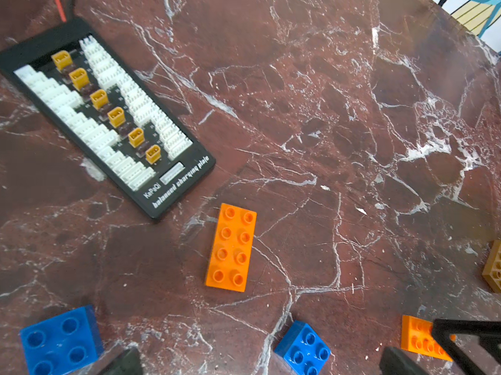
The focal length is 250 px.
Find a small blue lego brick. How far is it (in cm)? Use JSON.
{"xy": [62, 343], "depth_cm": 14.3}
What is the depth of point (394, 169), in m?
0.304
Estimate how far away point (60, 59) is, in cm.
17.5
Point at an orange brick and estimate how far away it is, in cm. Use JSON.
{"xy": [227, 273], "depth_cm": 19.6}
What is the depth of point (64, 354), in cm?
14.2
